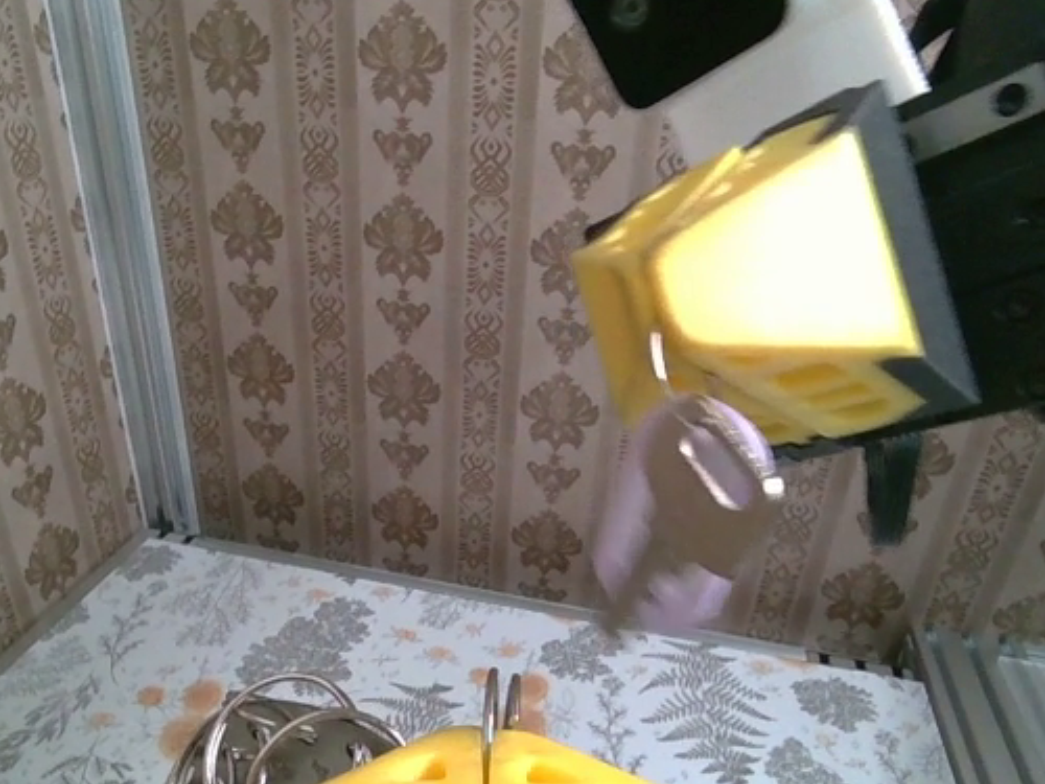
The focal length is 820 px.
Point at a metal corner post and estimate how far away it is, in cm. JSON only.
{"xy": [90, 40], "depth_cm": 63.1}
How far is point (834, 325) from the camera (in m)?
0.114
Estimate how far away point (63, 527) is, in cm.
72.9
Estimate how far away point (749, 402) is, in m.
0.129
